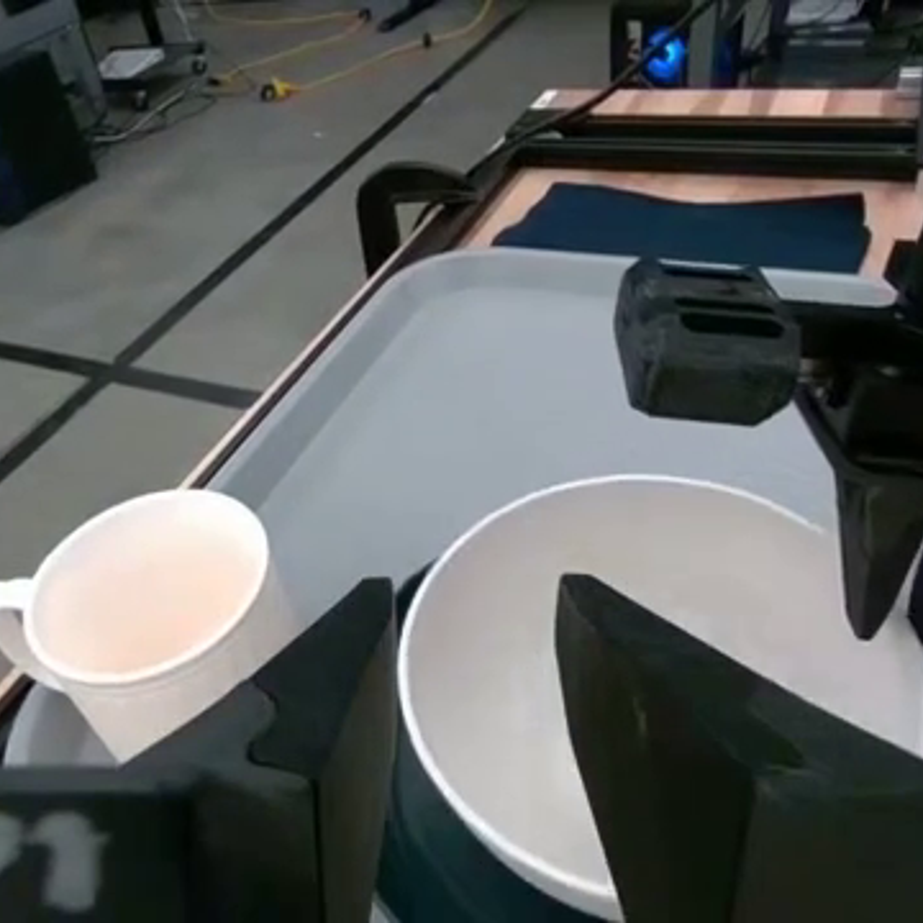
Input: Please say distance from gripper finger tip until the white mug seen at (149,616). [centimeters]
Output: 23
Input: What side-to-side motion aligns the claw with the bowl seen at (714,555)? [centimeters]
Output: right by 10
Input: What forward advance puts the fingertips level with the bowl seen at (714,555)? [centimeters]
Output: 16
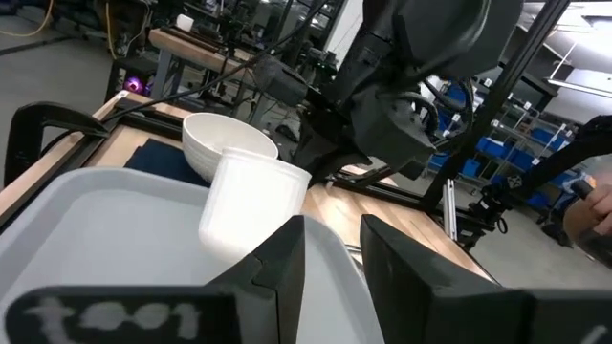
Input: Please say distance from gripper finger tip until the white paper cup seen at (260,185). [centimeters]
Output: 12
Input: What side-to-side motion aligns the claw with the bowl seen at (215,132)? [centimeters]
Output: left by 16
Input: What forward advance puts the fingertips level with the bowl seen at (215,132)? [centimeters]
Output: 40
